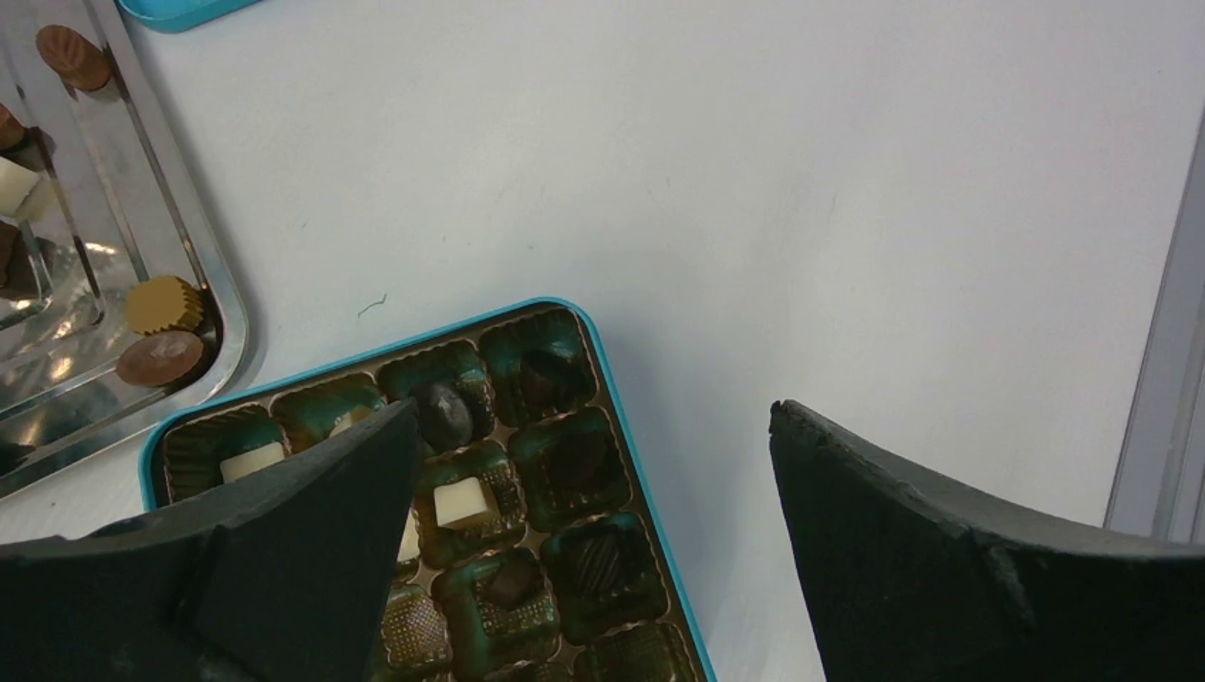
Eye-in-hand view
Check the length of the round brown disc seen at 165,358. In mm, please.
40 millimetres
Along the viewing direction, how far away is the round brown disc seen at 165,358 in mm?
282 millimetres
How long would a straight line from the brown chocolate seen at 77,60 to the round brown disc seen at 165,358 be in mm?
174 millimetres
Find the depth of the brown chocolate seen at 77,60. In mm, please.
318 millimetres
